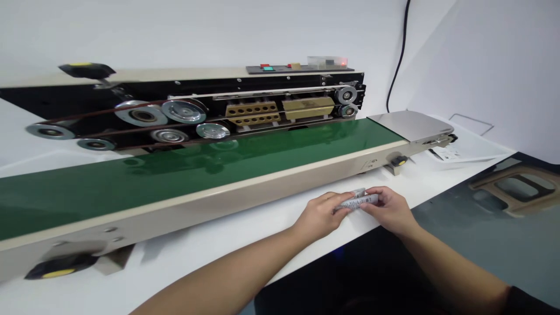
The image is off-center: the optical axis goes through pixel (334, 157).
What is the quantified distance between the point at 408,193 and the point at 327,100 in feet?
1.145

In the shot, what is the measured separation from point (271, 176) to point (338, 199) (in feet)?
0.391

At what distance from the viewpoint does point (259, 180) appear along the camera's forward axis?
0.641 ft

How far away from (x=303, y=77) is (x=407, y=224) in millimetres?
412

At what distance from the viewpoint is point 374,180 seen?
370 mm

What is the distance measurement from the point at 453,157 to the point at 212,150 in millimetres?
645

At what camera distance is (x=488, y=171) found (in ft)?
4.881

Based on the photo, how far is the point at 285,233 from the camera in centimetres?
22.7

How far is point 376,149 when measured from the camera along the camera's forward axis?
0.262 metres

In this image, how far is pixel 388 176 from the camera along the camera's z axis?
15.23 inches

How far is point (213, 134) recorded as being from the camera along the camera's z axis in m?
0.266

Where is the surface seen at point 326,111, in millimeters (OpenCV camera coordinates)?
(-19, -144, 329)

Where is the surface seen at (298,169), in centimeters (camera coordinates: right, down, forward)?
(-5.6, 2.5, 21.6)

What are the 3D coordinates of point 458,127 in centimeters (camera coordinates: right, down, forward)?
(48.6, -15.6, 54.1)

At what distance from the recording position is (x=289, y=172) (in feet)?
0.689

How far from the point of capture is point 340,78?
0.320 m
